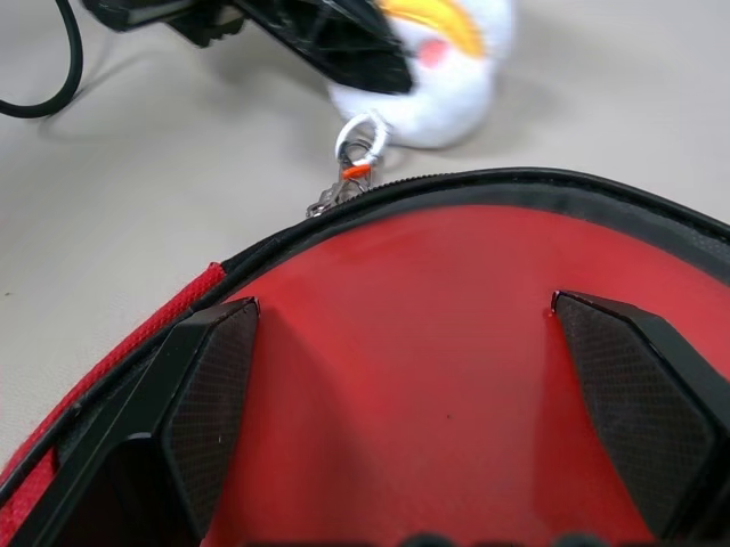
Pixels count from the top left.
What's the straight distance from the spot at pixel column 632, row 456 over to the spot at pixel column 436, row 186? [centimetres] Close to 8.0 cm.
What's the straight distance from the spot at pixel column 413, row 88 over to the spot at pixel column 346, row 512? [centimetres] Close to 12.4 cm.
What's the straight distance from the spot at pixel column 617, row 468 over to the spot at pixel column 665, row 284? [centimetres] Close to 5.1 cm.
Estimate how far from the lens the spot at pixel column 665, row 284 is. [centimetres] Estimated at 10.5 cm.
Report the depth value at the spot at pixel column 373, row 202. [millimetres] I'd say 122 mm.
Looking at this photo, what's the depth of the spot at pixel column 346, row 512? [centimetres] The spot at pixel column 346, row 512 sits about 8.4 cm away.
